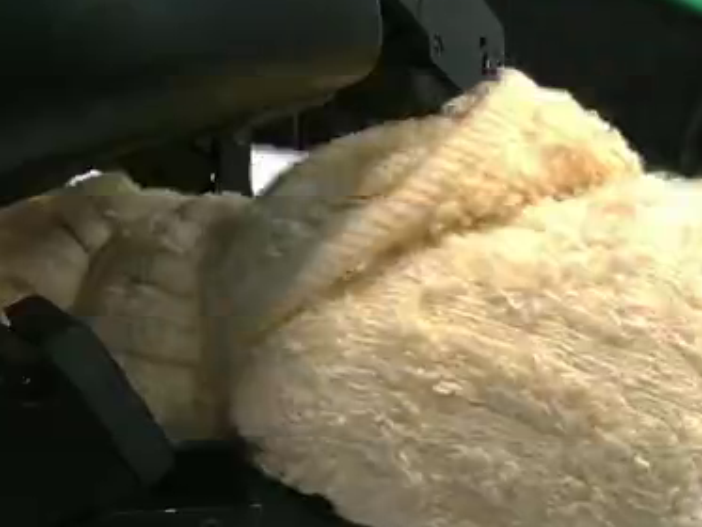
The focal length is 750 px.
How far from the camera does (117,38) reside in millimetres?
63

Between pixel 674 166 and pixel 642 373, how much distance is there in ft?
2.64

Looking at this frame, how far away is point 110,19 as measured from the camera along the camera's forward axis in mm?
62

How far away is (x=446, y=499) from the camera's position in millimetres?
89

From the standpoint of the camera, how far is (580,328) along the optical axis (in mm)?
88

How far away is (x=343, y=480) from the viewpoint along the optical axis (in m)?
0.09

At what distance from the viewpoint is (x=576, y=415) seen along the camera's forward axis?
0.09m

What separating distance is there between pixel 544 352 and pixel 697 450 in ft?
0.07

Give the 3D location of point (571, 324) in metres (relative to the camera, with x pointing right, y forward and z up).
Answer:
(0.027, 0.088, -0.007)

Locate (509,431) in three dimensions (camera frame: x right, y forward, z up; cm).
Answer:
(1.9, 8.7, -2.0)

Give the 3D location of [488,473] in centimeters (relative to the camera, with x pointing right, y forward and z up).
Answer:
(1.6, 8.8, -2.5)

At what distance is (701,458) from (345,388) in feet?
0.14

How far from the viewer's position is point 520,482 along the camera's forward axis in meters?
0.09

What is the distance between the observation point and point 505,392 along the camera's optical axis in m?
0.09

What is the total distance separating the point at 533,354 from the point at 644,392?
1.4 centimetres

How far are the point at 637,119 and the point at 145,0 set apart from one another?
81.3cm

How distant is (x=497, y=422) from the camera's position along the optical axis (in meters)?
0.09

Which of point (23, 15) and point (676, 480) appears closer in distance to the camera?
point (23, 15)
